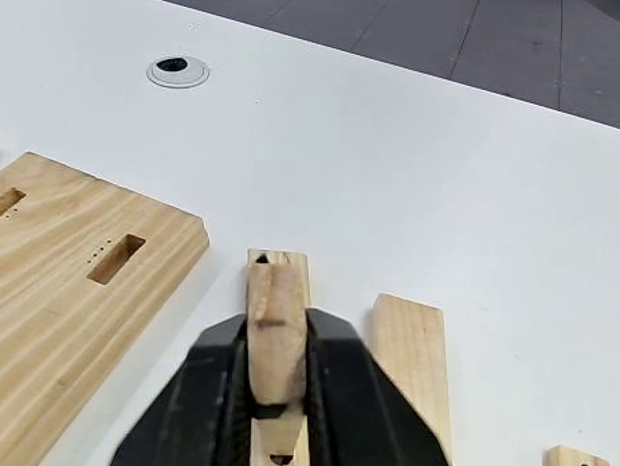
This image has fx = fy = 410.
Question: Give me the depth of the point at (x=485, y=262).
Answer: 11.4 in.

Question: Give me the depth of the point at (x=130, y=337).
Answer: 8.0 in.

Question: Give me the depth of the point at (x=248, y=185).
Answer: 12.6 in.

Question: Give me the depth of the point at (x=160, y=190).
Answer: 12.1 in.

